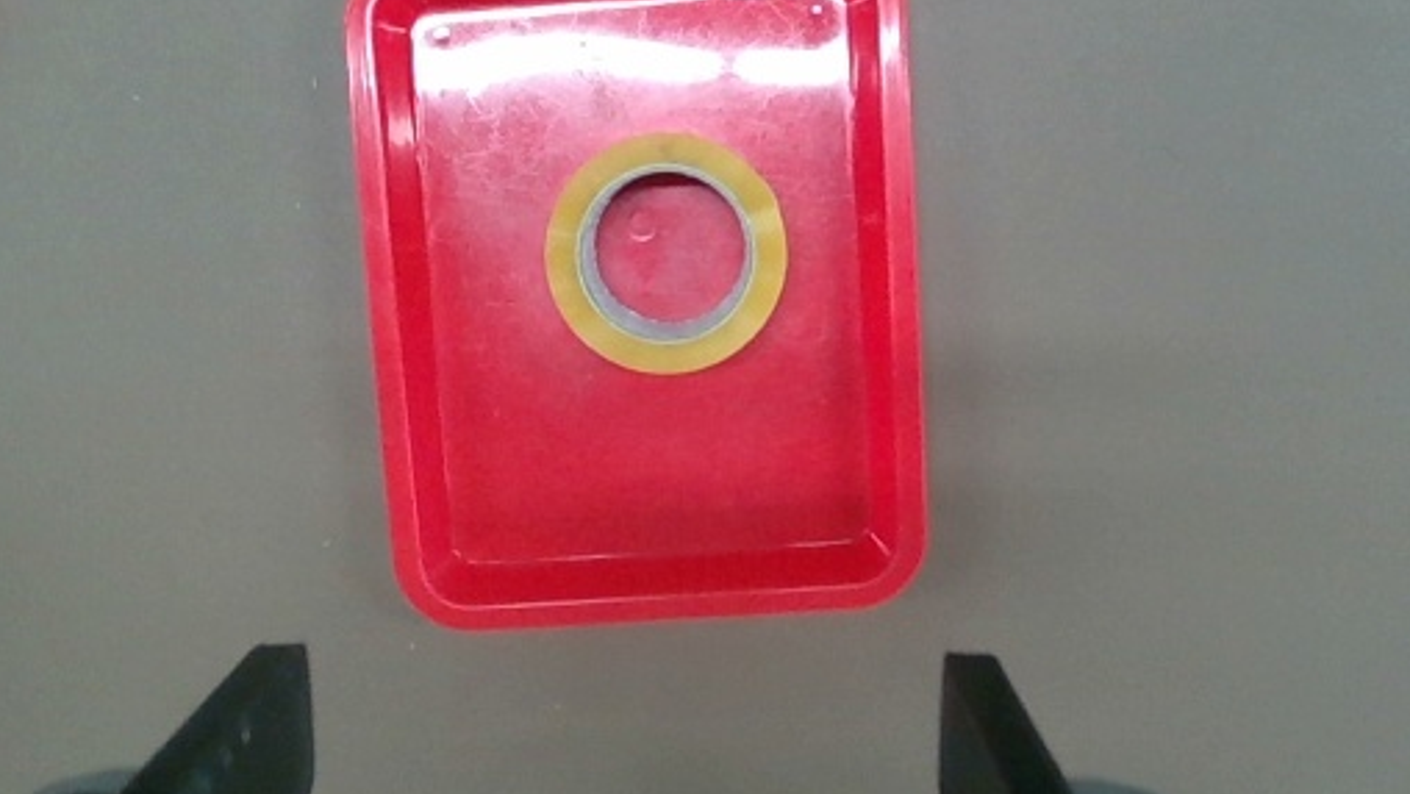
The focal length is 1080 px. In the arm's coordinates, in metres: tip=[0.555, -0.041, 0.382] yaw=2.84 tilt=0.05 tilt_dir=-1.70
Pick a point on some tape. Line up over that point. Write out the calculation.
Tape: pixel (648, 345)
Going straight down, the gripper lands at: (683, 365)
Offset right in the picture ≈ -0.016 m
Offset up in the picture ≈ 0.010 m
Picture right, in the arm's axes = (cos(yaw), sin(yaw)) = (cos(2.84), sin(2.84)) = (-0.955, 0.297)
Picture up, in the arm's axes = (-sin(yaw), cos(yaw)) = (-0.297, -0.955)
Move = offset right × picture right + offset up × picture up = -0.016 × (-0.955, 0.297) + 0.010 × (-0.297, -0.955) = (0.012, -0.014) m
New position = tip + move = (0.555, -0.041) + (0.012, -0.014) = (0.567, -0.055) m
Distance to move = √(0.012² + (-0.014)²) = 0.018 m
Lined up before the move (within 0.02 m)? 0.018 < 0.02, so yes
